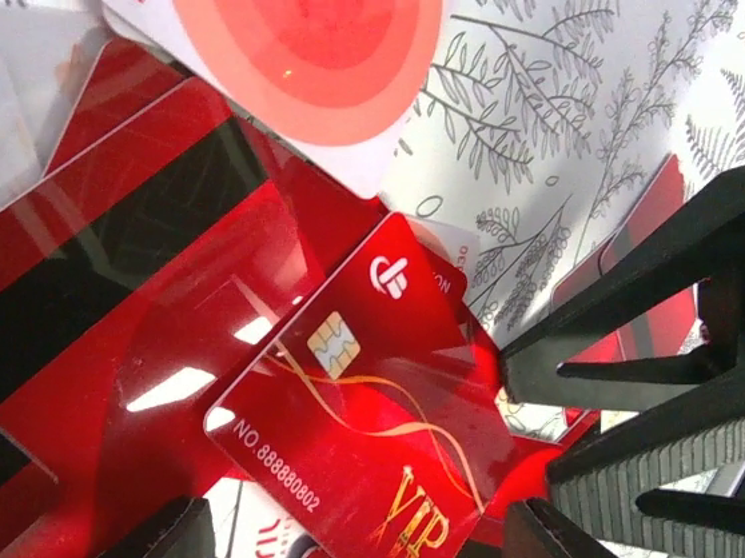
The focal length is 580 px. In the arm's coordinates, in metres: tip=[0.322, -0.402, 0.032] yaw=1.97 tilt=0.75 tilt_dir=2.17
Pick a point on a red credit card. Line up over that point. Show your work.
Red credit card: at (321, 421)
Where the gripper would land: (301, 487)
Gap right in the picture ≈ 0.006 m
Gap up in the picture ≈ 0.012 m
Picture right, in the arm's axes = (cos(yaw), sin(yaw)) = (cos(1.97), sin(1.97)) = (-0.389, 0.921)
Picture up, in the arm's axes = (-sin(yaw), cos(yaw)) = (-0.921, -0.389)
Move = gap right * picture right + gap up * picture up = 0.006 * (-0.389, 0.921) + 0.012 * (-0.921, -0.389) = (-0.013, 0.001) m
Goal = tip + move = (0.322, -0.402) + (-0.013, 0.001) = (0.309, -0.401) m
Length of the move = sqrt((-0.013)^2 + 0.001^2) = 0.013 m
Already lined up (within 0.02 m)? 0.013 < 0.02, so yes
